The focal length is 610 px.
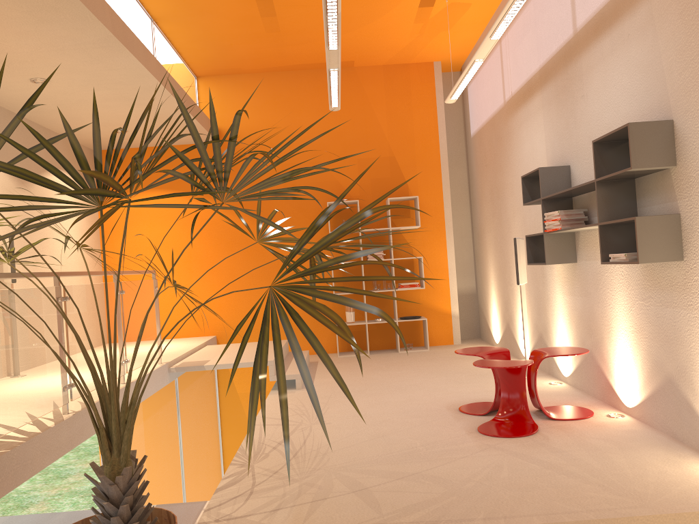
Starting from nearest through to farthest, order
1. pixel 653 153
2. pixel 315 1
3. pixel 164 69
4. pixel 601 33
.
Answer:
1. pixel 653 153
2. pixel 601 33
3. pixel 164 69
4. pixel 315 1

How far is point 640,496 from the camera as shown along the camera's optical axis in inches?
110

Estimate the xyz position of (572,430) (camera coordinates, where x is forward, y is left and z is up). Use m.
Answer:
(3.89, -1.43, -1.09)

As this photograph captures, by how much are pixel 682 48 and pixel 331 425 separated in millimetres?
3256

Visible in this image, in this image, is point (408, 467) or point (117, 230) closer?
point (408, 467)

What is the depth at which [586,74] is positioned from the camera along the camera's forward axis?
446cm

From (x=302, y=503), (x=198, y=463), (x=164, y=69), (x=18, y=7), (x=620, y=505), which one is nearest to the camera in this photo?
(x=620, y=505)

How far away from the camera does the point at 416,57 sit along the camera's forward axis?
801 cm

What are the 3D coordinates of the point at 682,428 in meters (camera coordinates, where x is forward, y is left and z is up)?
(3.50, -1.93, -0.96)

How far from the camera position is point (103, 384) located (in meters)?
2.81

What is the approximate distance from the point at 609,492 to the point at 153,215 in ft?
22.2

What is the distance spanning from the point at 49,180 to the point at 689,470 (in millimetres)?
3212

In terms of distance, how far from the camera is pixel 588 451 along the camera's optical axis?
3.48 m

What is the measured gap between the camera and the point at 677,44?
3282 millimetres

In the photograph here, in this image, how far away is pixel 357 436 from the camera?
4110mm

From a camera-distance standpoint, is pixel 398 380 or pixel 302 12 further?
pixel 302 12

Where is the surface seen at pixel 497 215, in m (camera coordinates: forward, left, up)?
(7.16, -1.76, 0.55)

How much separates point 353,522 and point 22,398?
6.25ft

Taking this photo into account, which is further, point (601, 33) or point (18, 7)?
point (601, 33)

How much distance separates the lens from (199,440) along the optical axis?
7.02m

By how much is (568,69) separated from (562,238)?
52.3 inches

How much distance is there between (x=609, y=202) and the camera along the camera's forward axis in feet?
12.6

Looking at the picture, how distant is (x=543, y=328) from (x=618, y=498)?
311cm
